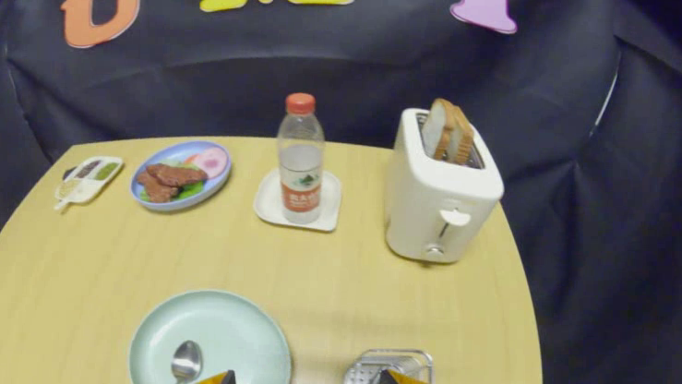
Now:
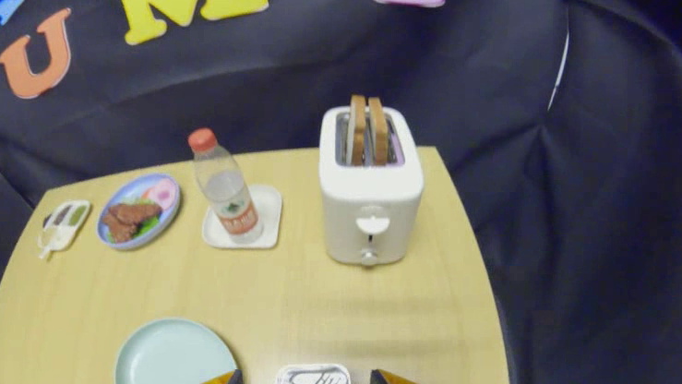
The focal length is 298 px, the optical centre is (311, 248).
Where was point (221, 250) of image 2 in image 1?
[274, 226]
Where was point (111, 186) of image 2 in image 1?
[150, 148]
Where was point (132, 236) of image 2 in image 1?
[171, 198]
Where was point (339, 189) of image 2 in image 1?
[429, 178]
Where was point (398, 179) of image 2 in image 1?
[480, 180]
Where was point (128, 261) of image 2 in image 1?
[162, 224]
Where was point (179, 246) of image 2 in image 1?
[225, 215]
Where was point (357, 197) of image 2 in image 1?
[446, 188]
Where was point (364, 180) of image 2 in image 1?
[451, 174]
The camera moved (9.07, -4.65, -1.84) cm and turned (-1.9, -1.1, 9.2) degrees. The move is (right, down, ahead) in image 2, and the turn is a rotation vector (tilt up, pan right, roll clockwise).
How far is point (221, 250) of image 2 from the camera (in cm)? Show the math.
In image 1: (274, 226)
Lens distortion: small
Without the rotation = (274, 226) rotated by (1.9, 1.1, -9.2) degrees = (276, 222)
Shift in x = 276 − 221 = 55 px
Pixels from centre = 276 − 311 = -35 px
Depth = (focal length × move right − pixels from centre × move ahead) / shift = (298 × 9.07 − (-35) × (-1.84)) / 55 = (2702.86 − 64.4) / 55 = 2638.46 / 55 = 48.0 cm
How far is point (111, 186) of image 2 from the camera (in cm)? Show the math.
In image 1: (150, 148)
Lens distortion: too large to triangulate
Estimated depth ≈ 64.0 cm
